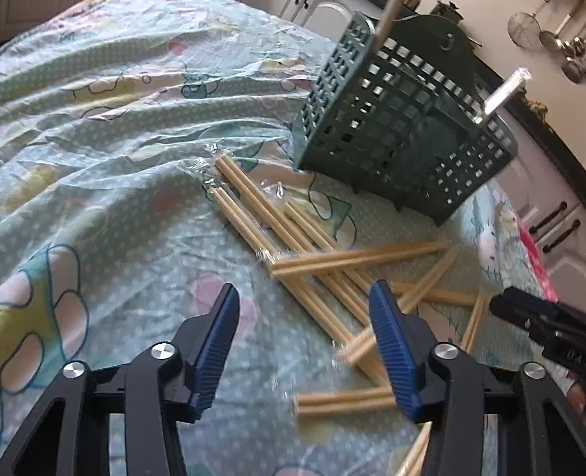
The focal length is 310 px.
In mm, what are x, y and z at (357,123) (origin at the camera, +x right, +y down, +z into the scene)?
(46, -81, 211)

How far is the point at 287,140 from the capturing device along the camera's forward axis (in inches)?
9.92

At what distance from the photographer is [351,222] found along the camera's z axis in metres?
0.227

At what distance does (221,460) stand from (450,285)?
22.2 cm

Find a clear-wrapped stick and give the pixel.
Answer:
(503, 89)

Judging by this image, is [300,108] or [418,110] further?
[300,108]

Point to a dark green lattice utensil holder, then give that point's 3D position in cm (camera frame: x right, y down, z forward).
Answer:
(402,132), at (8.1, -7.7, 21.4)

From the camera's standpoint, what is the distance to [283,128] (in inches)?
10.35

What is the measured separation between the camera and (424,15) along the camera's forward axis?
19.6 centimetres

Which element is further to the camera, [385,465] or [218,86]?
[218,86]

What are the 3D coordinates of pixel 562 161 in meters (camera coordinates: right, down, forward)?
(0.628, -0.164, 0.512)

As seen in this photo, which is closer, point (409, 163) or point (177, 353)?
point (177, 353)

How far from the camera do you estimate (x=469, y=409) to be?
5.4cm

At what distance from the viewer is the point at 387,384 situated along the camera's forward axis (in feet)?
0.503

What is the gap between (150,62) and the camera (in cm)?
22.9

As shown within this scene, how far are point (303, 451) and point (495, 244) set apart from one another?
0.331 meters

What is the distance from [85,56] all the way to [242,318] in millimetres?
239

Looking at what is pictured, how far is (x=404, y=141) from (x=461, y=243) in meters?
0.142

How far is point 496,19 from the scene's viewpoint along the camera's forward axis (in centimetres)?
87.9
